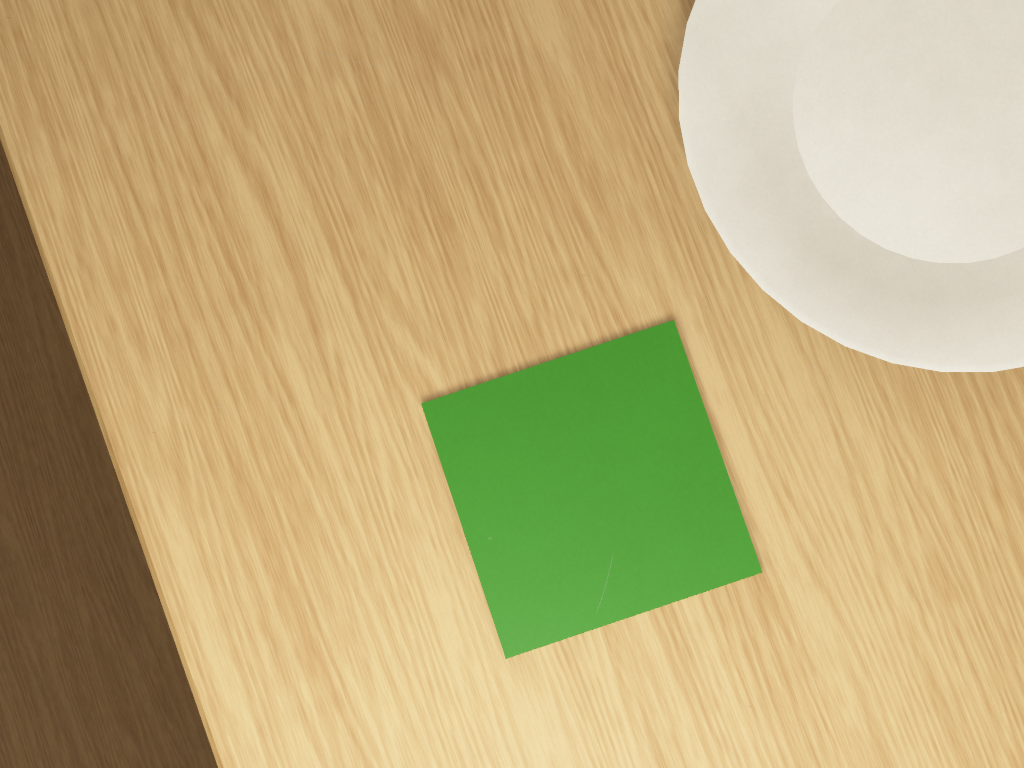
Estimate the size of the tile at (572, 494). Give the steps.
Real size ≈ 9.4 cm
Edges: (463, 531), (717, 446)
Size in the image = √((717 - 463)² + (531 - 446)²) = 268 px
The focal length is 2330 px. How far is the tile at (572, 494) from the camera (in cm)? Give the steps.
Distance = focal length · real size / size in the image = 2330 · 9.4 / 268 = 81.7 cm
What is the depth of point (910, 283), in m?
0.820
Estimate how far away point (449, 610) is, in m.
0.811
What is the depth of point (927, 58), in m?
0.837
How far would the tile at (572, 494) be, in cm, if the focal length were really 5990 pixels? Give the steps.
Distance = focal length · real size / size in the image = 5990 · 9.4 / 268 = 210.1 cm
